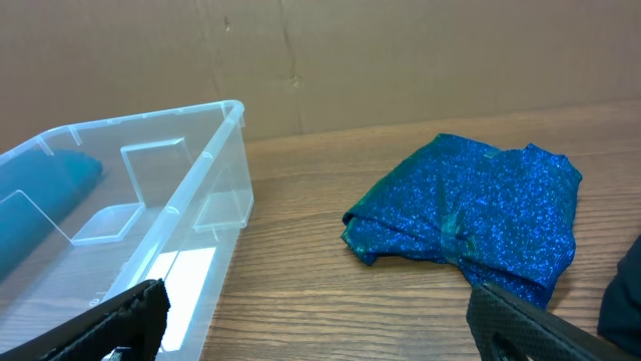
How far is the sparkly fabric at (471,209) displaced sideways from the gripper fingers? right by 150 mm
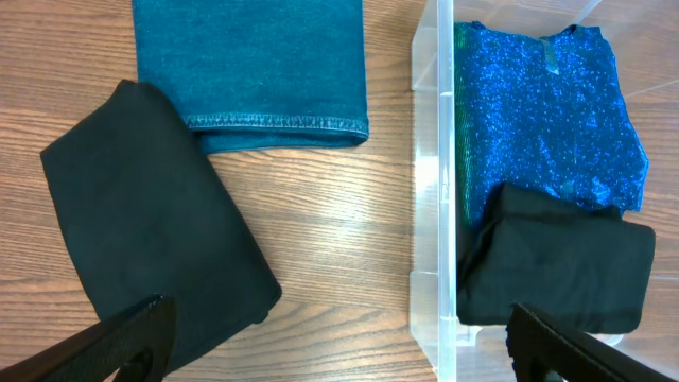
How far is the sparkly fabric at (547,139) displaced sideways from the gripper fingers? right by 214 mm
